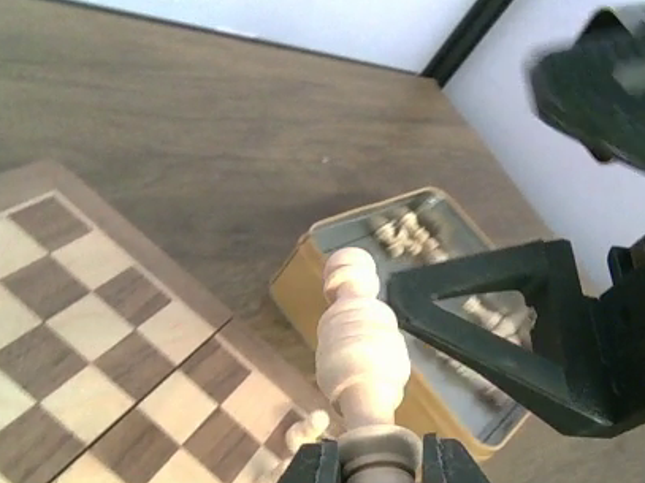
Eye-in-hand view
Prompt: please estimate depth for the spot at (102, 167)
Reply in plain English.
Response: Close to 429mm.

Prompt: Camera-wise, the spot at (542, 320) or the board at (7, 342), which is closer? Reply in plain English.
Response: The spot at (542, 320), by the look of it.

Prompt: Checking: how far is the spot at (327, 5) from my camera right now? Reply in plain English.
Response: The spot at (327, 5) sits about 715mm away.

